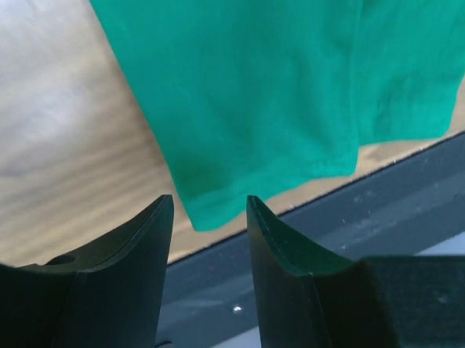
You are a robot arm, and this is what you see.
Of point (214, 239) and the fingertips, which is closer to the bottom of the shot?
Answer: Point (214, 239) is closer to the bottom edge than the fingertips.
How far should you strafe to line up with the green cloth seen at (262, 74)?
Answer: About 0.027 m to the right, I think.
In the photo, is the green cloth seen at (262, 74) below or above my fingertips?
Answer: The green cloth seen at (262, 74) appears above the fingertips in the photo.
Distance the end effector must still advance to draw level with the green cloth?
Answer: Close to 0.054 m.
